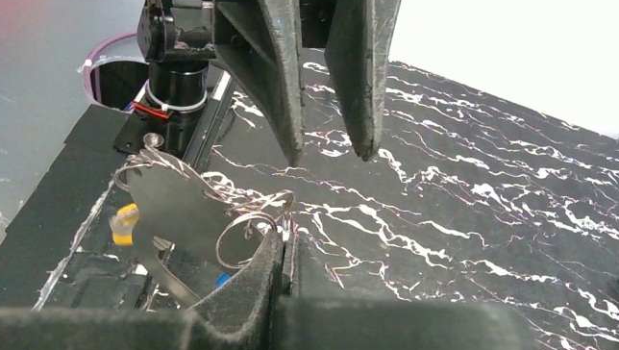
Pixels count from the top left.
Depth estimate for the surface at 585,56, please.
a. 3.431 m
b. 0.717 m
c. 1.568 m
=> b.
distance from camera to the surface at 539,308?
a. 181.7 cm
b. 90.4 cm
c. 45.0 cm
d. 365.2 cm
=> c.
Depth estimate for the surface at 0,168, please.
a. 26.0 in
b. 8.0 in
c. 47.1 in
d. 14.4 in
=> d.
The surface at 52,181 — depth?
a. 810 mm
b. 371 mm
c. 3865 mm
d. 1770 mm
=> b.
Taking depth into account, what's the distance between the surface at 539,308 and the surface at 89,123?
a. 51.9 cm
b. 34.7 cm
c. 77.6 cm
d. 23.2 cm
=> a.
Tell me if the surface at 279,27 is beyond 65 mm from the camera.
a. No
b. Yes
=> b.
